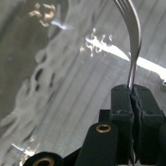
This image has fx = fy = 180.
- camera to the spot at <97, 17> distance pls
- 15.0 cm.
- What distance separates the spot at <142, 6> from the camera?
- 14.3 cm.
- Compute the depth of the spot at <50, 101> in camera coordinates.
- 15.0 cm.
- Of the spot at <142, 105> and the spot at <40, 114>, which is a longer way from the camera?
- The spot at <40, 114>.
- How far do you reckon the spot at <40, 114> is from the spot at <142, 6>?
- 11.8 cm.
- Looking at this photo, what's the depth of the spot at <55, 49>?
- 13.6 cm.
